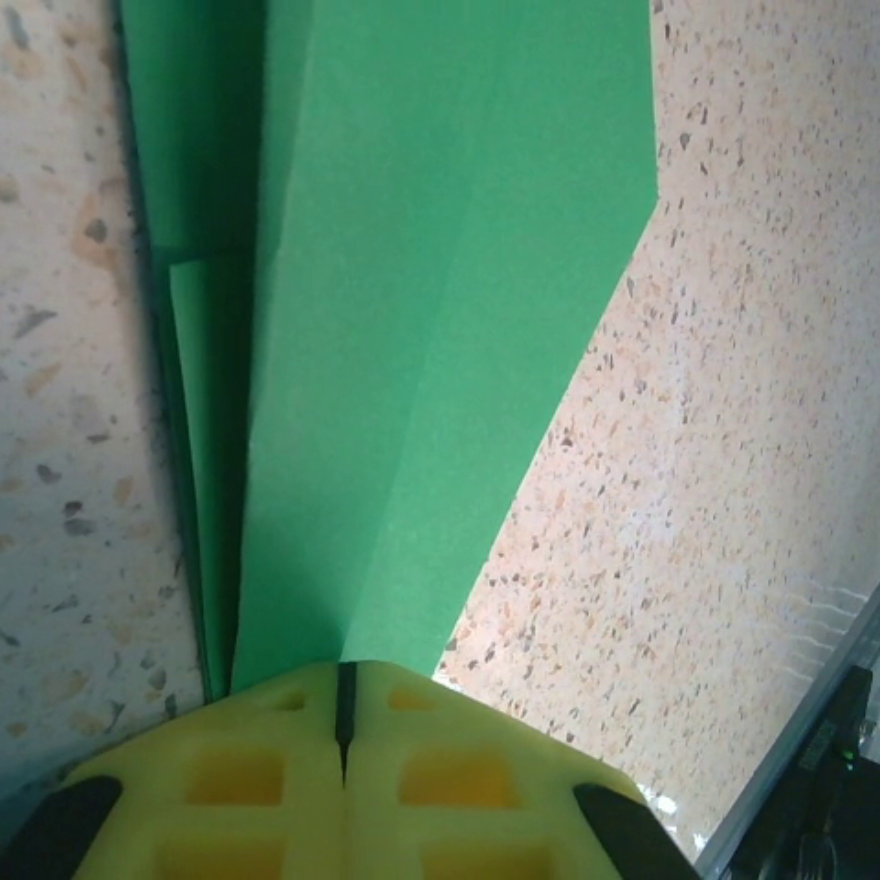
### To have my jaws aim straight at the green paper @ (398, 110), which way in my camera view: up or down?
up

